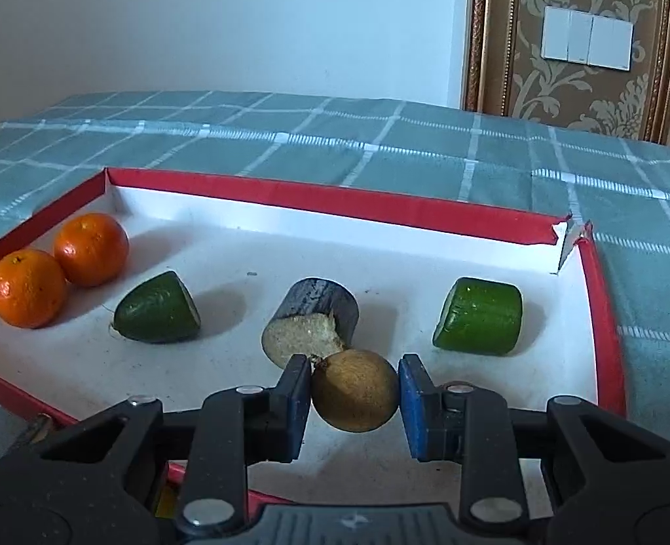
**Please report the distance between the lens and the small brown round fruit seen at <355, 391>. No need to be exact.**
13 cm

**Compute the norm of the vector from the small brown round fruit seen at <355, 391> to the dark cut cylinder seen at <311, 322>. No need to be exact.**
6 cm

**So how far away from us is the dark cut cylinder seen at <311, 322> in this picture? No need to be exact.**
19 cm

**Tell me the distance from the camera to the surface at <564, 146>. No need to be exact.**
46 cm

